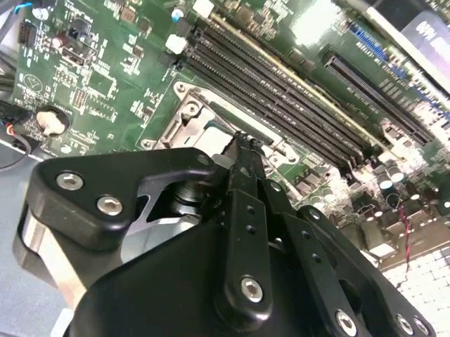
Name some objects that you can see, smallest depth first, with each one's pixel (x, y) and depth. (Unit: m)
1. blue connector: [375, 47]; 0.141 m
2. black RAM slot: [338, 66]; 0.150 m
3. black RAM slot: [223, 65]; 0.162 m
4. black RAM slot: [267, 71]; 0.162 m
5. black RAM slot: [266, 86]; 0.171 m
6. green motherboard: [99, 64]; 0.173 m
7. black RAM slot: [243, 98]; 0.174 m

